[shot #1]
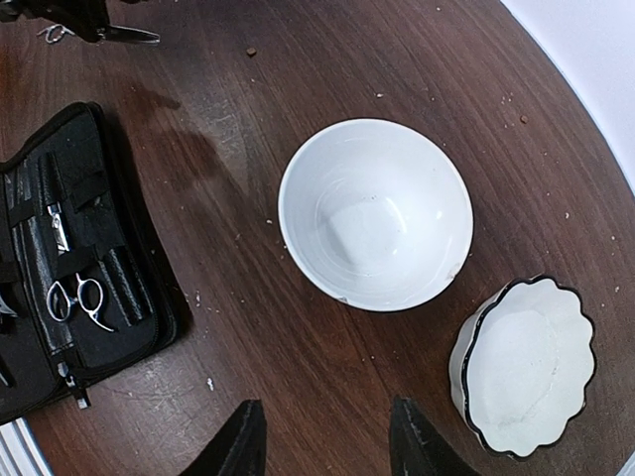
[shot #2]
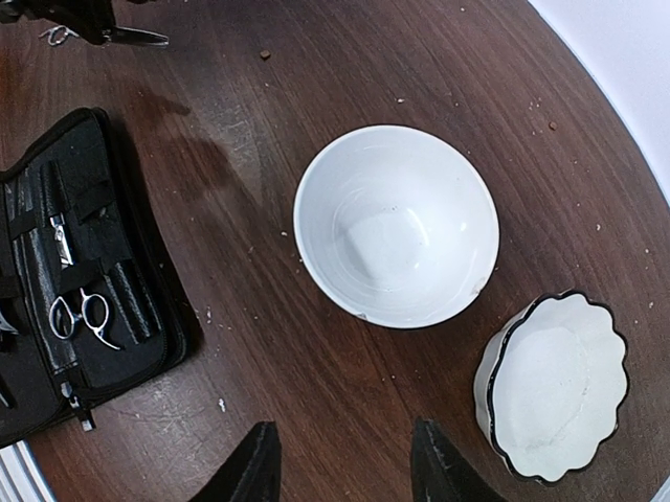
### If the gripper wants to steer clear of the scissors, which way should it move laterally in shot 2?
Right

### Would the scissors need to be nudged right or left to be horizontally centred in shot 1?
Right

